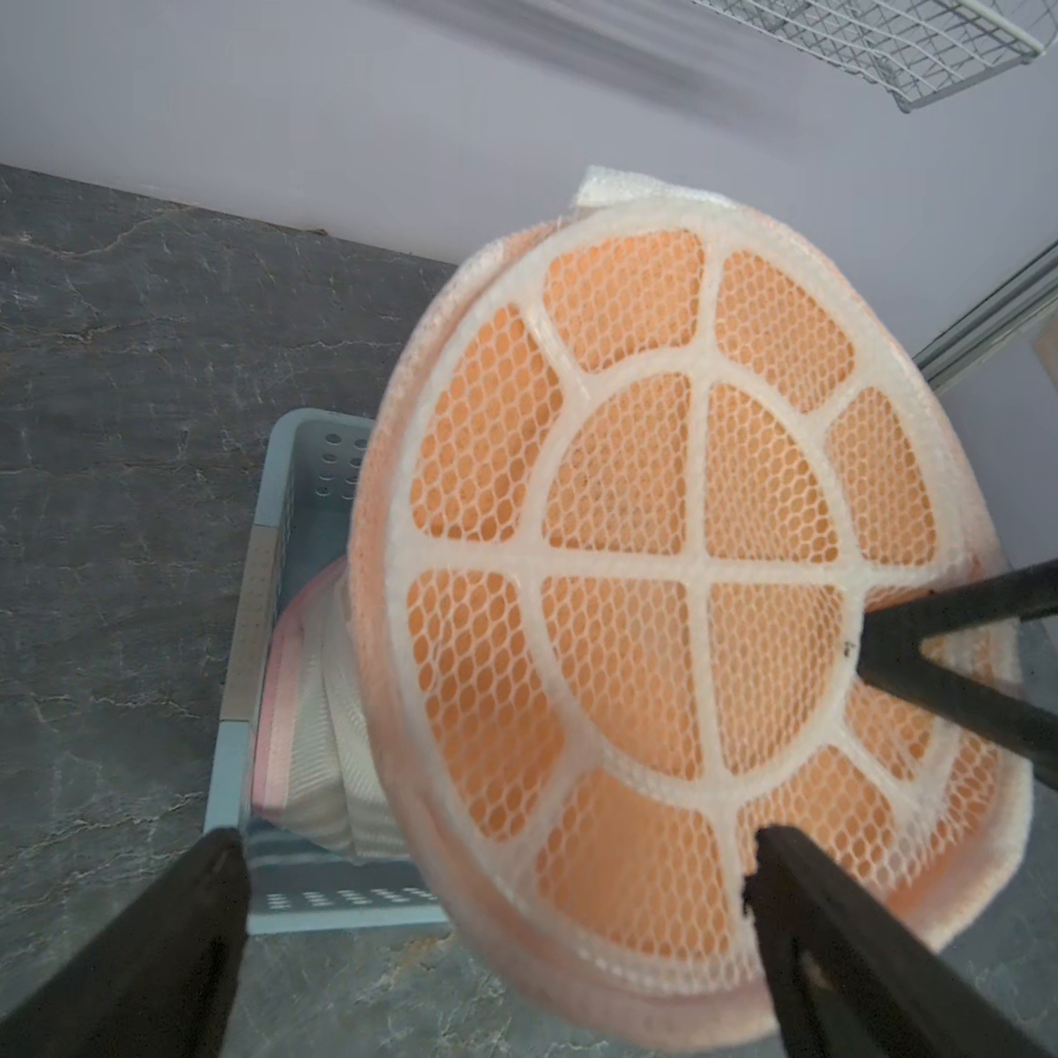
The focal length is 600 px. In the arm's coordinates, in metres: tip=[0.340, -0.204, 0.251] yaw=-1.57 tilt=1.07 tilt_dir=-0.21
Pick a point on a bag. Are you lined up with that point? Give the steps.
Bag: at (640, 595)
Spot straight below the gripper: (473, 863)
Gap right in the picture ≈ 0.035 m
Gap up in the picture ≈ 0.049 m
Picture right, in the arm's axes = (cos(yaw), sin(yaw)) = (cos(-1.57), sin(-1.57)) = (0.001, -1.000)
Picture up, in the arm's axes = (-sin(yaw), cos(yaw)) = (1.000, 0.001)
Move = gap right × picture right + gap up × picture up = 0.035 × (0.001, -1.000) + 0.049 × (1.000, 0.001) = (0.049, -0.035) m
New position = tip + move = (0.340, -0.204) + (0.049, -0.035) = (0.389, -0.239) m
Distance to move = √(0.049² + (-0.035)²) = 0.060 m
Lined up (within 0.02 m)? 0.060 ≥ 0.02, so no
